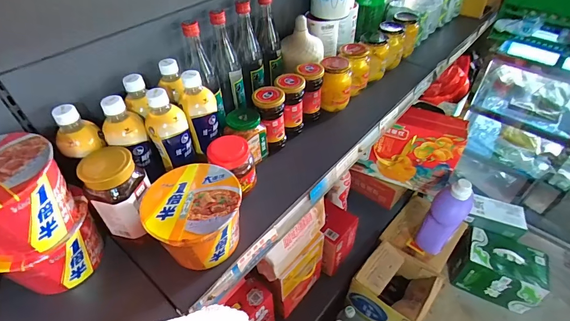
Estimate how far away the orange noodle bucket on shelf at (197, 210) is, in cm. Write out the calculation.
Opposite edges: (193, 163), (193, 270)
True size ≈ 16.6 cm
Size in the image = 270 − 163 = 107 px
Focal length ≈ 320 px
Distance from the camera = focal length × true size / size in the image = 320 × 16.6 / 107 = 49.6 cm
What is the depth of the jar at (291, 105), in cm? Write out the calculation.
Opposite edges: (285, 73), (299, 133)
True size ≈ 13.1 cm
Size in the image = √((299 − 285)² + (133 − 73)²) = 62 px
Distance from the camera = focal length × true size / size in the image = 320 × 13.1 / 62 = 67.6 cm
